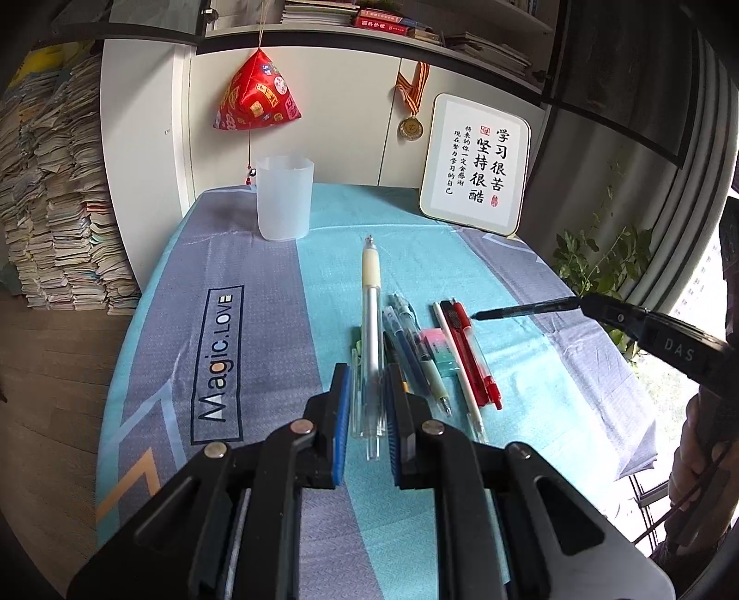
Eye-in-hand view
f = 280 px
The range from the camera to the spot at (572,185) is 689 millimeters.
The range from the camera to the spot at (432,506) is 145 millimeters.
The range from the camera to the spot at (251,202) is 413 millimeters.
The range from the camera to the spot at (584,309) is 161 millimeters.
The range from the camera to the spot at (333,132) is 617 millimeters.
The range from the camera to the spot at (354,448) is 171 millimeters.
